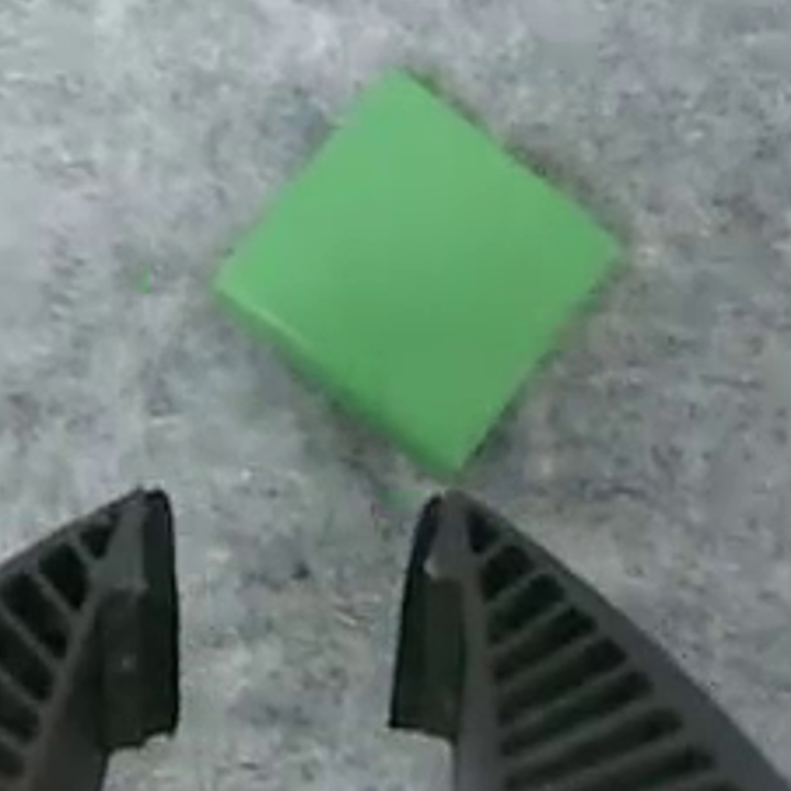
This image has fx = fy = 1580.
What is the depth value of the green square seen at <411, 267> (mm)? Approximately 187 millimeters.
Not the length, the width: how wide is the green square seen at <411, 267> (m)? Just about 0.036 meters.
